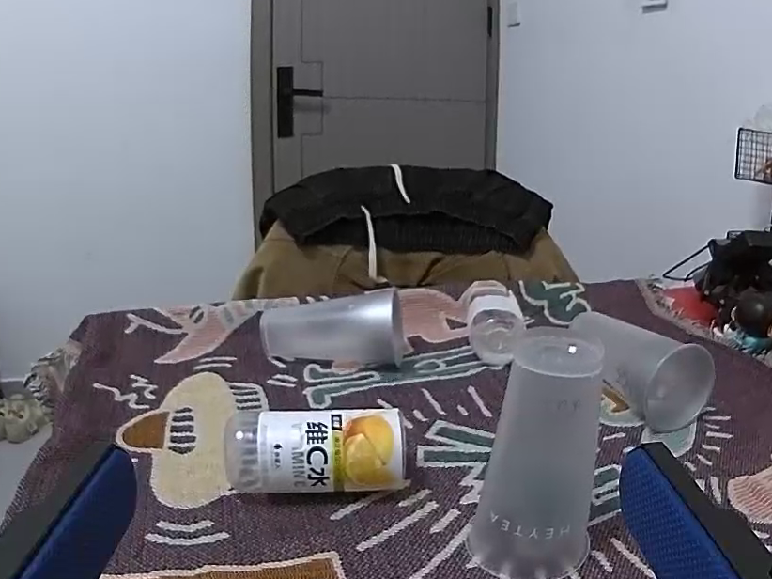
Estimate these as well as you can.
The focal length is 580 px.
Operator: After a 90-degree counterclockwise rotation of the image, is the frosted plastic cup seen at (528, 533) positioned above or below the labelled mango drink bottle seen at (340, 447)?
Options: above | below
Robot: above
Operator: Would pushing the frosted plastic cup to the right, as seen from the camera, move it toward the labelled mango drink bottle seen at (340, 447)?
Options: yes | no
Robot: no
